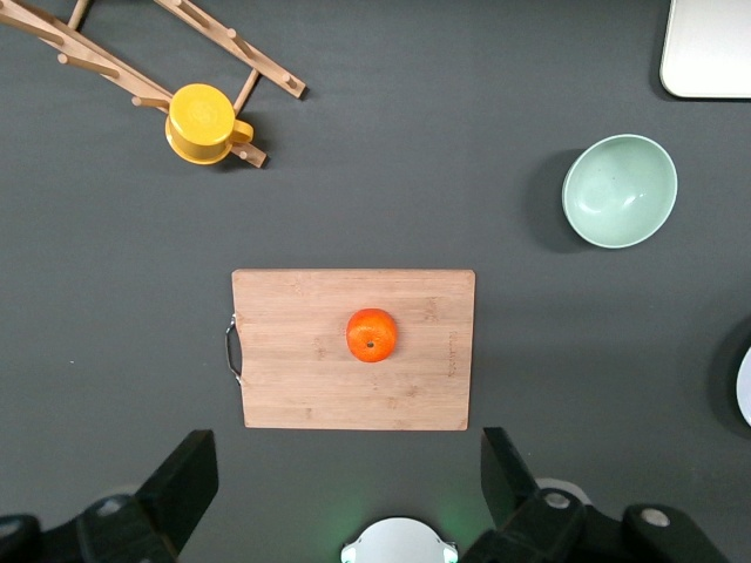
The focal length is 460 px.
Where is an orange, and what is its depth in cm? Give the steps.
Location: (371, 327)
Edges: (371, 309), (371, 361)
Size in the image = 361 − 309 = 52 px
Physical size ≈ 7.0 cm
Depth = focal length × physical size / size in the image = 460 × 7.0 / 52 = 61.9 cm
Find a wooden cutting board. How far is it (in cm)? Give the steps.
Location: (303, 380)
Edges: (242, 350), (471, 350)
Size in the image = 471 − 242 = 229 px
Physical size ≈ 32.4 cm
Depth = focal length × physical size / size in the image = 460 × 32.4 / 229 = 65.1 cm
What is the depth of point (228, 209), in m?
0.612
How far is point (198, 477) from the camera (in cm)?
13.6
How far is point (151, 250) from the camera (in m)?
0.628
